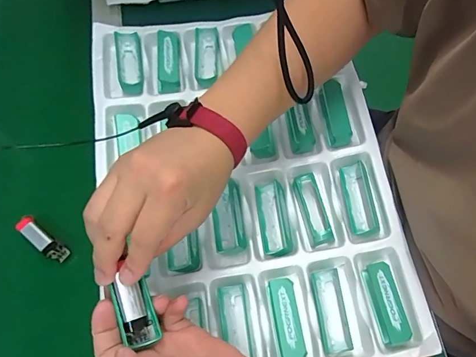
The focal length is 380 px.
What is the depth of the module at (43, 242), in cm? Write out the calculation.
Opposite edges: (20, 220), (66, 260)
Physical size ≈ 6.7 cm
Size in pixels = √((66 - 20)² + (260 - 220)²) = 61 px
Depth = focal length × physical size / size in pixels = 380 × 6.7 / 61 = 41.7 cm
